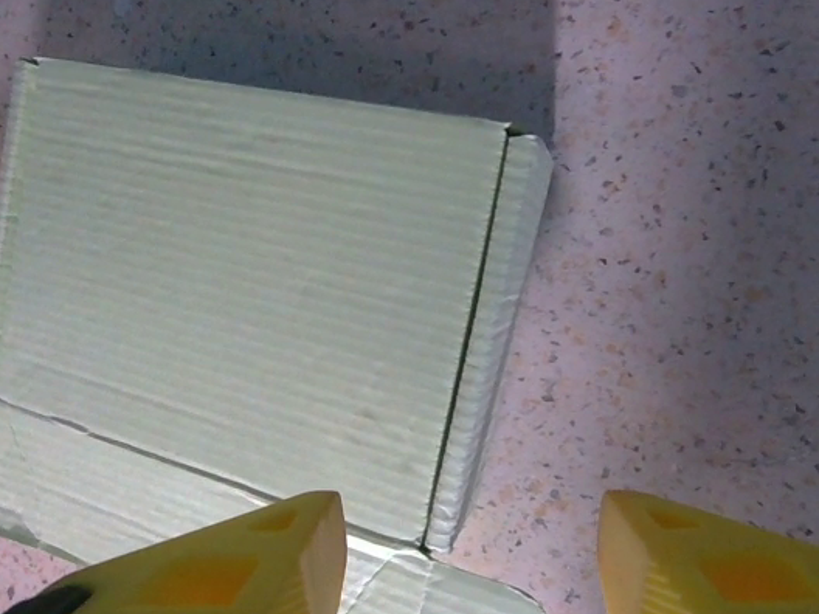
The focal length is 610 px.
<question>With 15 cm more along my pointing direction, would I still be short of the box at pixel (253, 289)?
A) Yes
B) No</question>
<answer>B)</answer>
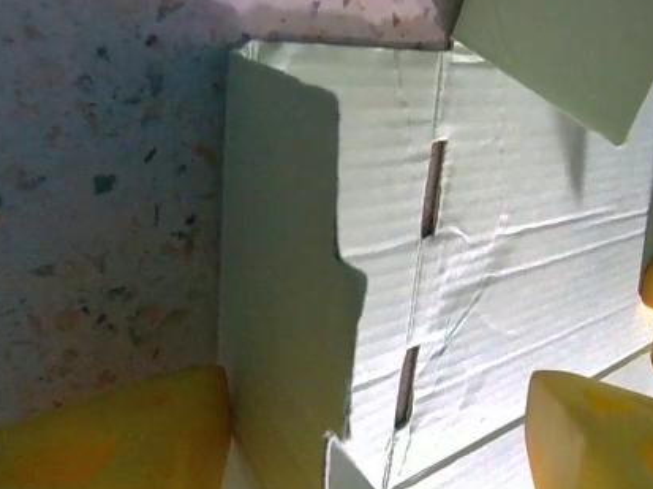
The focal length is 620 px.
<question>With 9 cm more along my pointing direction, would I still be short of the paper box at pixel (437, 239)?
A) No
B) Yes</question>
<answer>A)</answer>
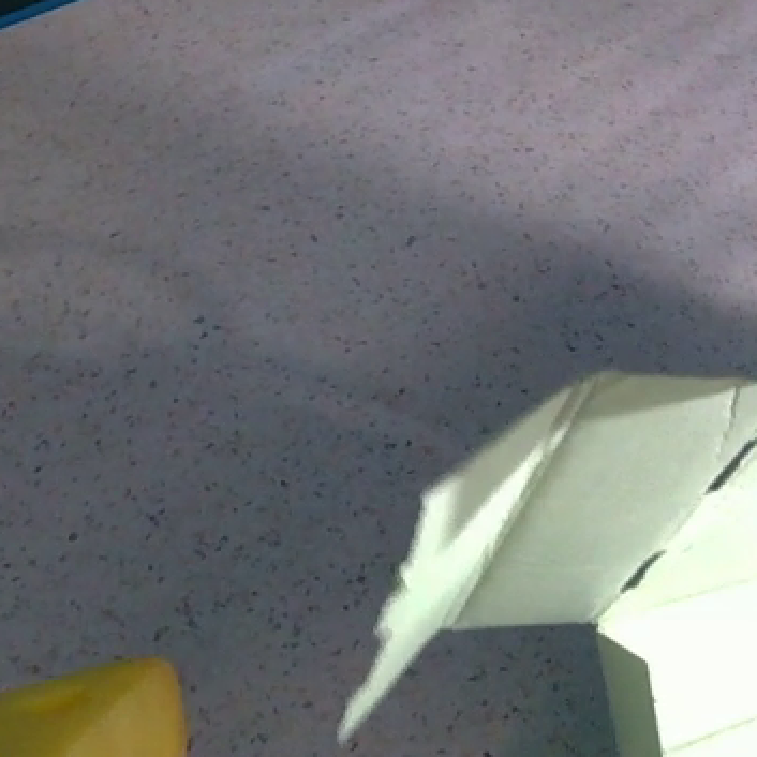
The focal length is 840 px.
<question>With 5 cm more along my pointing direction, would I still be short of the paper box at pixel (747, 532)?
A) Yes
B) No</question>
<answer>A)</answer>
